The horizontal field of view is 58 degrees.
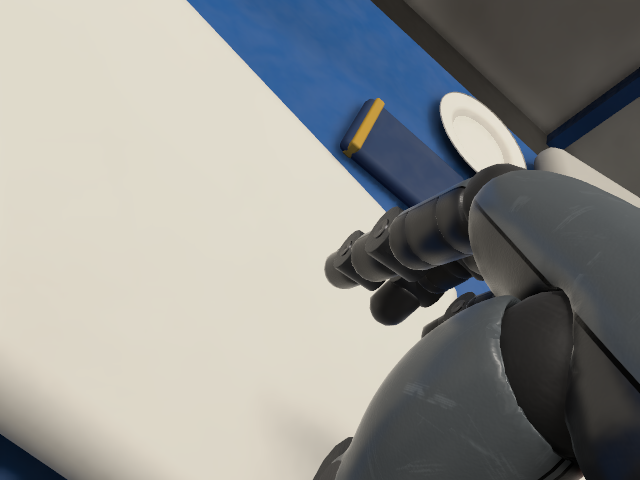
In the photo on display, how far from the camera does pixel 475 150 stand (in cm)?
74.0

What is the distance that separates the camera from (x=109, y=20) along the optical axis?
1.139 feet

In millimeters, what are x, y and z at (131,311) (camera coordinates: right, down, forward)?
(-93, 35, 282)

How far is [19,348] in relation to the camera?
241mm

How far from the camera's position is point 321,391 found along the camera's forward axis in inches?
13.54

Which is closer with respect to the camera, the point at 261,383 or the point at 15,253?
the point at 15,253

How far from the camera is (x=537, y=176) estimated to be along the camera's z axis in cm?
11.6

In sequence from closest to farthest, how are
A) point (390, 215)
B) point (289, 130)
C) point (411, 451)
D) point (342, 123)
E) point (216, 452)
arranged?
1. point (411, 451)
2. point (390, 215)
3. point (216, 452)
4. point (289, 130)
5. point (342, 123)

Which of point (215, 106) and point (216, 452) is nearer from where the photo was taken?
point (216, 452)

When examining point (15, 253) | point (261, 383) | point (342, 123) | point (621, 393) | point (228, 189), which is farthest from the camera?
point (342, 123)

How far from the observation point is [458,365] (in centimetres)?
8.6

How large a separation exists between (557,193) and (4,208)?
0.797 ft

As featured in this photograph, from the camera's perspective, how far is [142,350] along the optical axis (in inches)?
10.94

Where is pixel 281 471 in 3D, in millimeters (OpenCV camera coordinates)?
(-20, 122, 303)

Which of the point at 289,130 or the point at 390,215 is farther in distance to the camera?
the point at 289,130

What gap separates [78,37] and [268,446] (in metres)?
0.251

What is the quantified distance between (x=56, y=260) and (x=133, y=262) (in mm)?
38

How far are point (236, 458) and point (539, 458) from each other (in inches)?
9.24

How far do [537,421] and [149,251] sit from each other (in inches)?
9.97

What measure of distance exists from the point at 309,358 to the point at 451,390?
10.57 inches

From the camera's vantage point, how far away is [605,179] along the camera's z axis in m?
0.823

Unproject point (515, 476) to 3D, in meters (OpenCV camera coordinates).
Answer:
(0.028, 0.034, 0.082)

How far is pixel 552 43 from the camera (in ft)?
8.864
